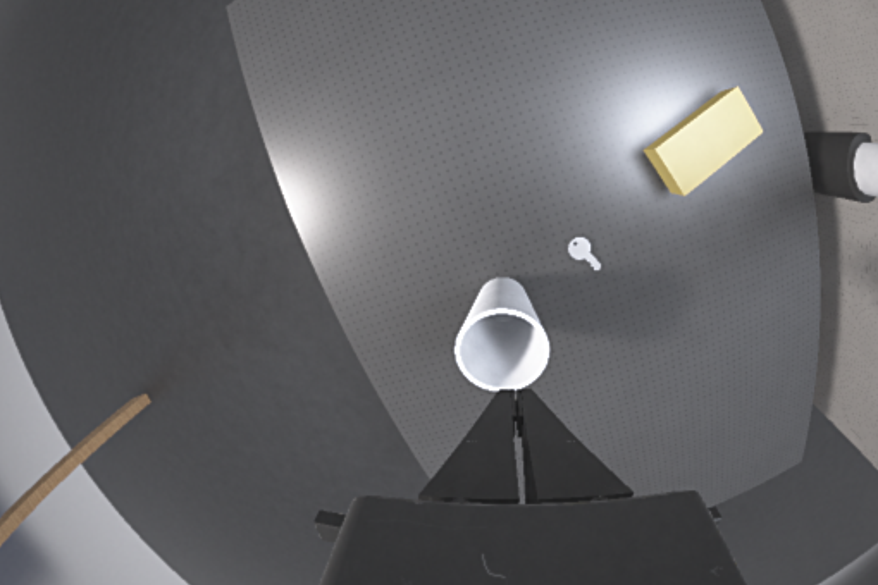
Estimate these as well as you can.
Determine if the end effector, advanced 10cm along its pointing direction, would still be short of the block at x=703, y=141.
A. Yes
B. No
A
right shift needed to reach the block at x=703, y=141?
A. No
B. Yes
B
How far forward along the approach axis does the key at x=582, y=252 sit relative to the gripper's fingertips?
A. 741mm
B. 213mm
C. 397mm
B
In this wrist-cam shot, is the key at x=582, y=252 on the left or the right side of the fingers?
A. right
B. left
A
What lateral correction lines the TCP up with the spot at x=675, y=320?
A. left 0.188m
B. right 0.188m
B
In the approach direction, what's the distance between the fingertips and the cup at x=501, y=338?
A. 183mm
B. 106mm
A
